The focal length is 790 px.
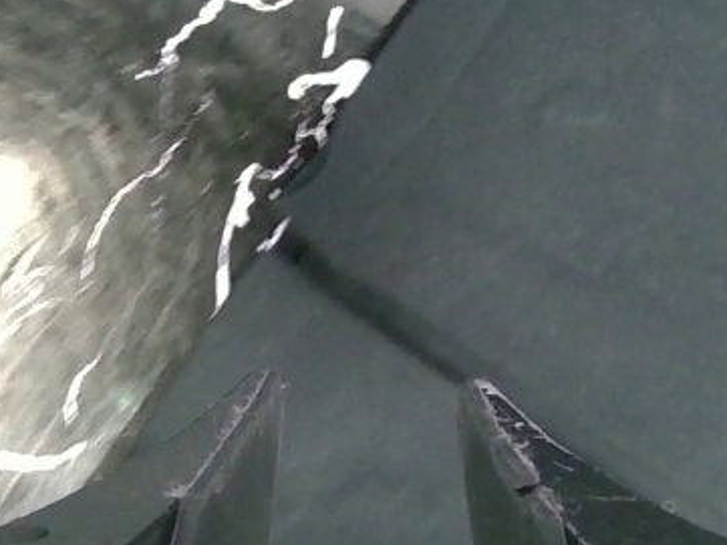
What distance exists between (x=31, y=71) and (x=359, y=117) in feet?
0.25

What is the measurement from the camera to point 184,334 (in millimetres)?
196

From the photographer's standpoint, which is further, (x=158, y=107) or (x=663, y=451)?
(x=663, y=451)

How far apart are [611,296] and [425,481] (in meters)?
0.07

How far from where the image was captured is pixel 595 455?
0.23 metres

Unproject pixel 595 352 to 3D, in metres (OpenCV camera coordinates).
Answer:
(0.065, 0.023, 0.219)

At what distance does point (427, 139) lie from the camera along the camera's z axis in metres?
0.20

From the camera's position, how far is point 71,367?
19.2 cm

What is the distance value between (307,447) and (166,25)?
0.362 feet

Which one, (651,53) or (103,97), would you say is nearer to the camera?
(103,97)

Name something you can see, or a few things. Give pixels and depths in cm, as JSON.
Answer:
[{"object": "black cloth", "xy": [679, 151], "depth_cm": 21.2}]

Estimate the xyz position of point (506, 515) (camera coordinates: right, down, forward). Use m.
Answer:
(0.017, 0.030, 0.094)

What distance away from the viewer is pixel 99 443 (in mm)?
197

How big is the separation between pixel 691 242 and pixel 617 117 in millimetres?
42

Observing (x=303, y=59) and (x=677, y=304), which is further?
(x=677, y=304)

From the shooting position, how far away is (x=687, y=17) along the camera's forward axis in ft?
0.68

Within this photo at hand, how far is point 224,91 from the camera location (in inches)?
7.37

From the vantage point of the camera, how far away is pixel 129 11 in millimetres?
180
